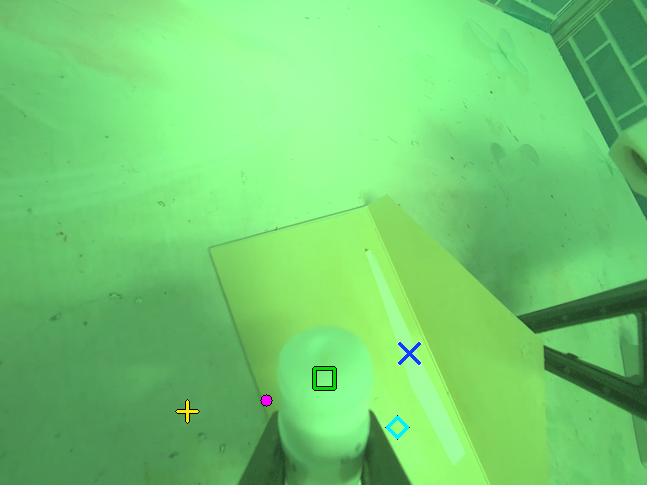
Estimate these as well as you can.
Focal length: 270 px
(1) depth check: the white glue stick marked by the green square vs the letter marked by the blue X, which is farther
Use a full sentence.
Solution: Of the two, the white glue stick marked by the green square and the letter marked by the blue X, the farther is the letter.
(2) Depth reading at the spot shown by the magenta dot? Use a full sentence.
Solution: The range from the camera to the spot shown by the magenta dot is 12.8 centimetres.
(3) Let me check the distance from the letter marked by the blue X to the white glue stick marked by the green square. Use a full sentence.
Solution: Measured point to point, the letter marked by the blue X and the white glue stick marked by the green square are 12.9 centimetres apart.
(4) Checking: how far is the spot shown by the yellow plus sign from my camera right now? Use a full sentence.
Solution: Relative to the camera, the spot shown by the yellow plus sign sits at a depth of 11.6 centimetres.
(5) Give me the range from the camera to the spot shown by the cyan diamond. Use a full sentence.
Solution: The distance from the camera to the spot shown by the cyan diamond comes out to 14.9 centimetres.
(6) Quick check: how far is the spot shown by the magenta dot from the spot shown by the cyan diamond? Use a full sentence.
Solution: The estimated distance from the spot shown by the cyan diamond to the spot shown by the magenta dot is 7.9 centimetres.
